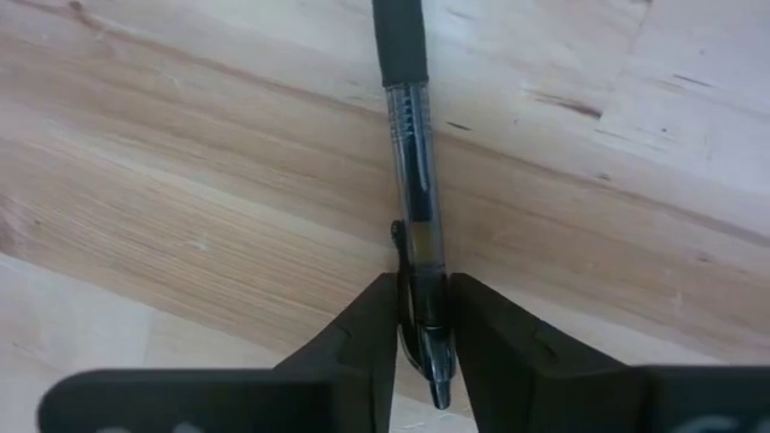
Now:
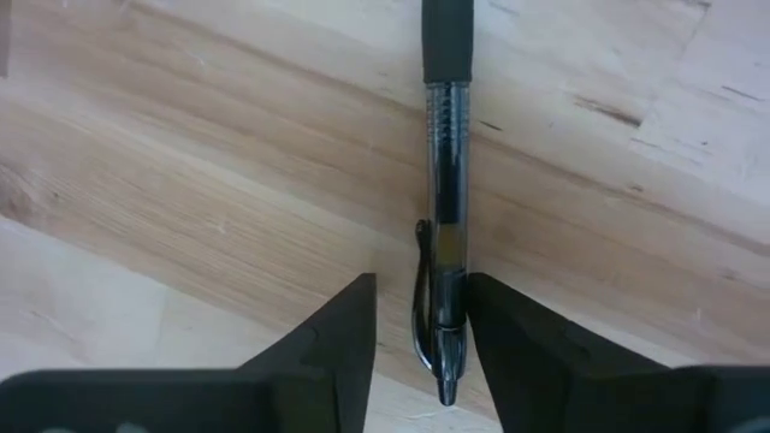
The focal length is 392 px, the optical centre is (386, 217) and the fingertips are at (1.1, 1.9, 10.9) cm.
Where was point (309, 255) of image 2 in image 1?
[290, 265]
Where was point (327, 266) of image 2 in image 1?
[310, 274]
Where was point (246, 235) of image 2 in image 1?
[227, 249]
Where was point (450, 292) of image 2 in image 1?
[430, 290]
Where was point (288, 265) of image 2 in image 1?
[270, 277]
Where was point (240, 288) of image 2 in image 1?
[224, 304]
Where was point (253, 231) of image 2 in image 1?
[234, 245]
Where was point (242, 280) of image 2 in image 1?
[226, 296]
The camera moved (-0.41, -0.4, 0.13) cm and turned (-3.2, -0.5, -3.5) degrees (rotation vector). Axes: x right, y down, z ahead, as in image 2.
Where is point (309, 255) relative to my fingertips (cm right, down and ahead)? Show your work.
Same point in image 1: (290, 265)
Lens distortion: small
Without the rotation = (290, 265) rotated by (3.2, 0.5, 3.5) degrees = (292, 237)
Shift in y = 237 - 255 = -18 px
Pixels from centre = 237 - 217 = 20 px
Depth = (focal length * move down - pixels from centre * move ahead) / shift = (392 * (-0.4) - 20 * 0.13) / (-18) = (-156.8 - 2.6) / (-18) = -159.4 / (-18) = 8.9 cm
Right of the camera = (x - centre x) * depth / focal length = (309 - 386) * 8.9 / 392 = -1.7 cm
Down from the camera = (y - centre y) * depth / focal length = (255 - 217) * 8.9 / 392 = 0.9 cm
From the fingertips = (right, down, depth) - fingertips = (-1.7, 0.9, 8.9) - (1.1, 1.9, 10.9) = (-2.8, -1.0, -2.0) cm
Between the fingers? maybe
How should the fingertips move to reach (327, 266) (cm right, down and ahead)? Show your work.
Same point in image 1: (310, 274)
Lens distortion: small
Without the rotation = (310, 274) rotated by (3.2, 0.5, 3.5) degrees = (311, 247)
Shift in y = 247 - 266 = -19 px
Pixels from centre = 247 - 217 = 30 px
Depth = (focal length * move down - pixels from centre * move ahead) / shift = (392 * (-0.4) - 30 * 0.13) / (-19) = (-156.8 - 3.9) / (-19) = -160.7 / (-19) = 8.5 cm
Right of the camera = (x - centre x) * depth / focal length = (327 - 386) * 8.5 / 392 = -1.3 cm
Down from the camera = (y - centre y) * depth / focal length = (266 - 217) * 8.5 / 392 = 1.1 cm
From the fingertips = (right, down, depth) - fingertips = (-1.3, 1.1, 8.5) - (1.1, 1.9, 10.9) = (-2.4, -0.8, -2.4) cm
Between the fingers? maybe
